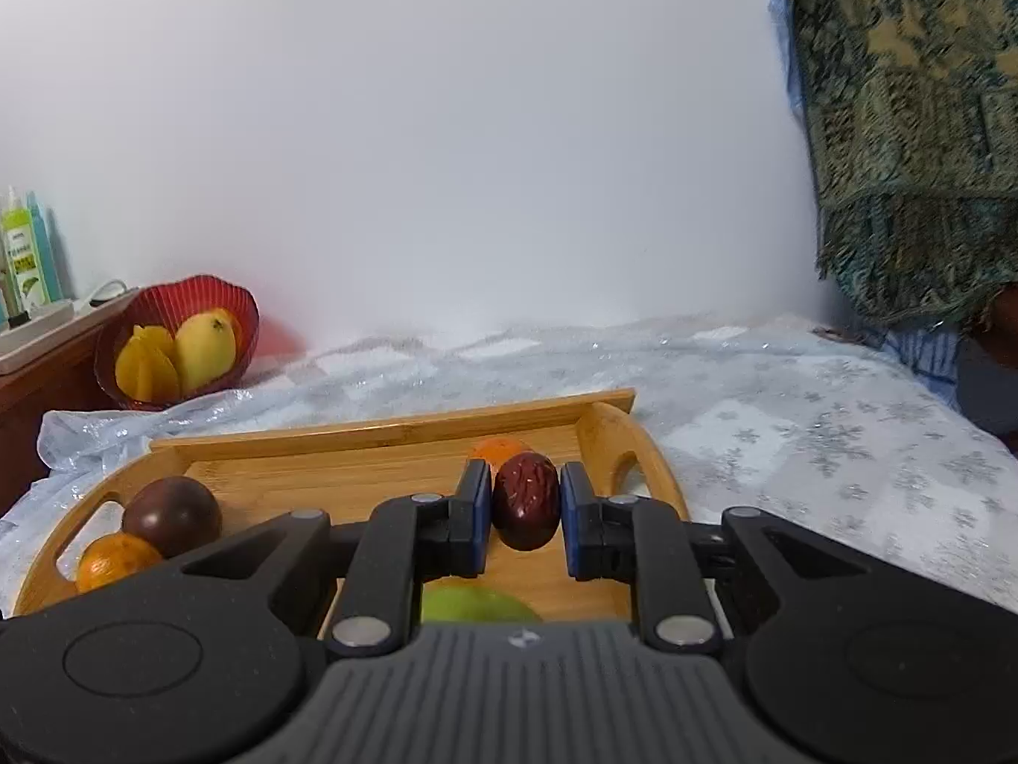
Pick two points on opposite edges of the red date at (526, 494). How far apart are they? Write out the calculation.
True span ≈ 2.4 cm
Edges: (526, 452), (526, 551)
Apparent span = 551 - 452 = 99 px
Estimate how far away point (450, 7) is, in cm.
57.6
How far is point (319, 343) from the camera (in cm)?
72.2
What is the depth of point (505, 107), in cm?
61.9
